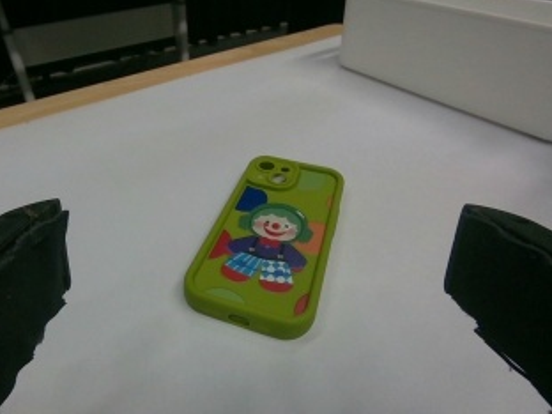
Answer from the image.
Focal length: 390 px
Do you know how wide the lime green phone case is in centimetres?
7.4 centimetres.
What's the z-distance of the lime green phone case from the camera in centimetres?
22.1 centimetres.
